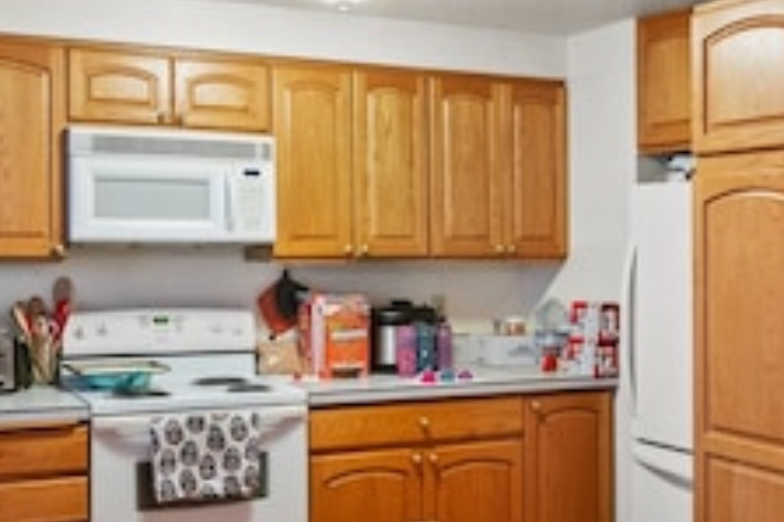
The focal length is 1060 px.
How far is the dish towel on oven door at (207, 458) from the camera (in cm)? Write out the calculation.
Edge pixels: (149, 457), (265, 457)
Physical size ≈ 38.0 cm
Size in the image = 265 - 149 = 116 px
Distance = focal length * physical size / size in the image = 1060 * 38.0 / 116 = 347.2 cm
